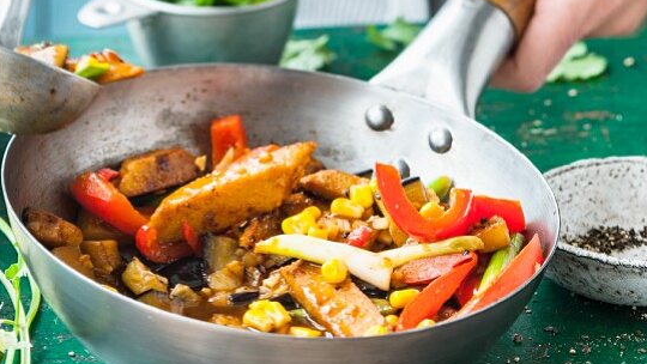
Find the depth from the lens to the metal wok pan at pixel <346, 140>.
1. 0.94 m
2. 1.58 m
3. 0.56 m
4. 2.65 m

1.

